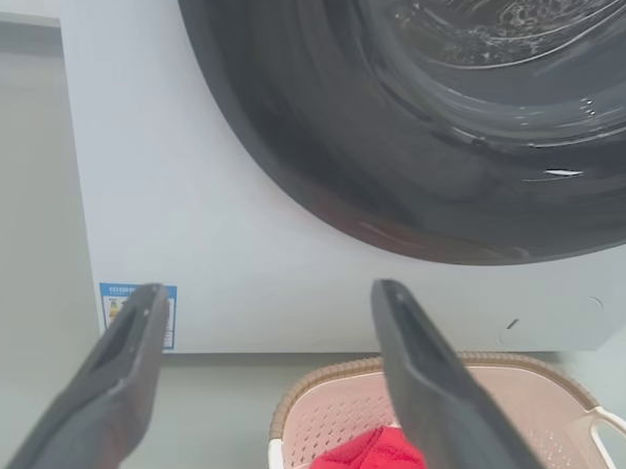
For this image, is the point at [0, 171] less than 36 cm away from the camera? Nope
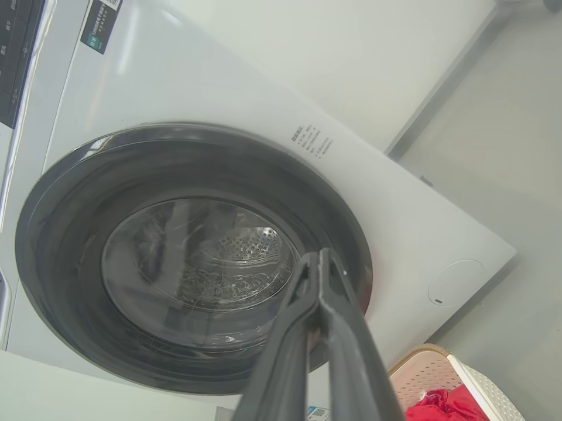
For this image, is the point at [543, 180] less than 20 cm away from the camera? Nope
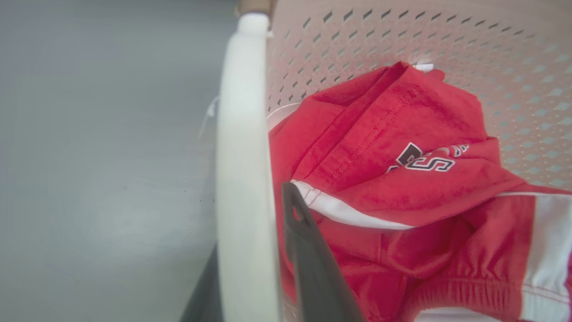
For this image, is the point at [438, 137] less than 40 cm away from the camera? Yep
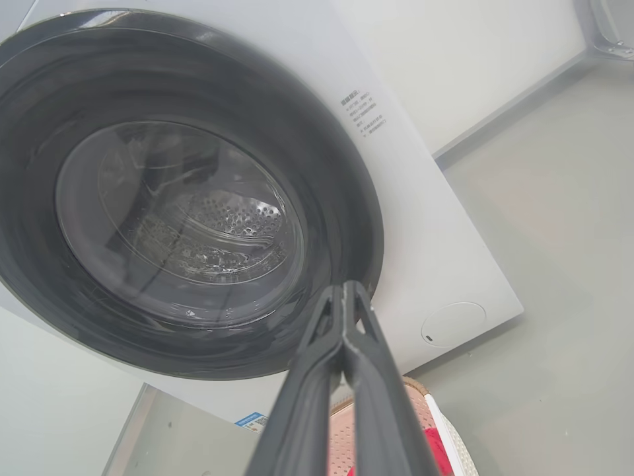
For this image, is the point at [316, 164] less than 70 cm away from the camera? Yep
